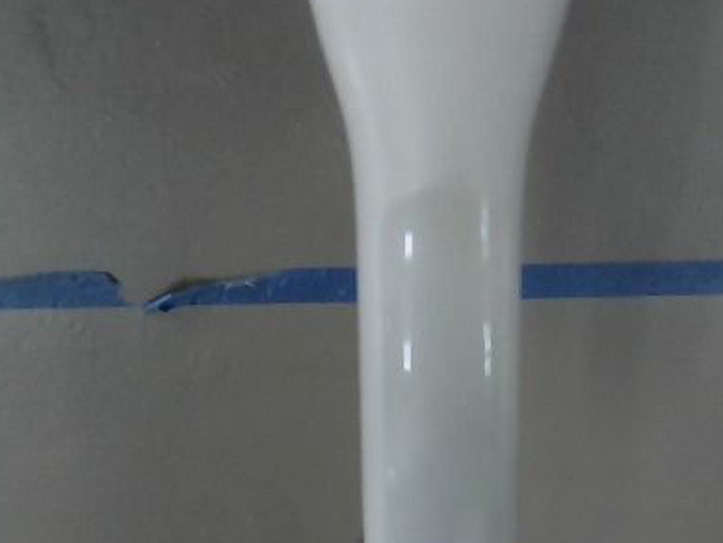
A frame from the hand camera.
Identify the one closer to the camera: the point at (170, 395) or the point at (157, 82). The point at (157, 82).
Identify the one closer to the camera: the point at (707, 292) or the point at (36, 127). The point at (36, 127).
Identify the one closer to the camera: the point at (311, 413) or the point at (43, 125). The point at (43, 125).
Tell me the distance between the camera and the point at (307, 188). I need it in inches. 7.9 in.
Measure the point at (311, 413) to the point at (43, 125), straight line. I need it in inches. 3.9 in.
